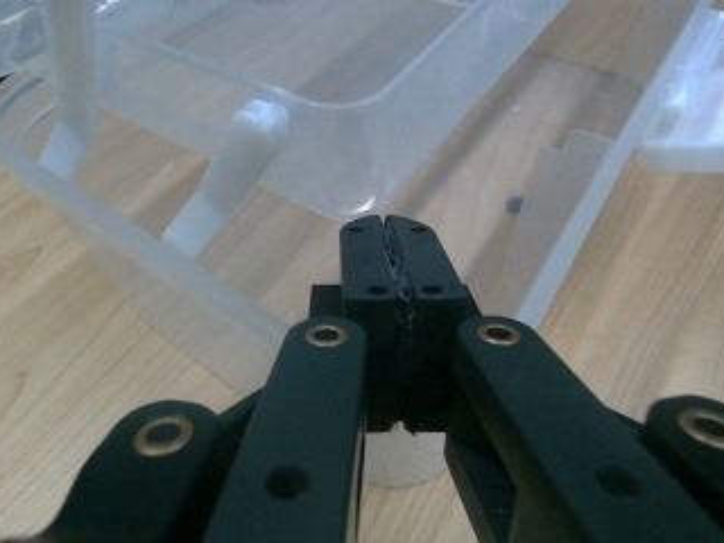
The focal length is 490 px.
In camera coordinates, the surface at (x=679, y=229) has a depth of 25.0 cm.
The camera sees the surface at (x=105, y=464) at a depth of 5.4 cm.
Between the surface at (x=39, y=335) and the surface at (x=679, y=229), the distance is 31.8 cm.
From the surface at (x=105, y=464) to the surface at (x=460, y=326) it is 5.4 cm.
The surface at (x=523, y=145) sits 29.3 cm from the camera.
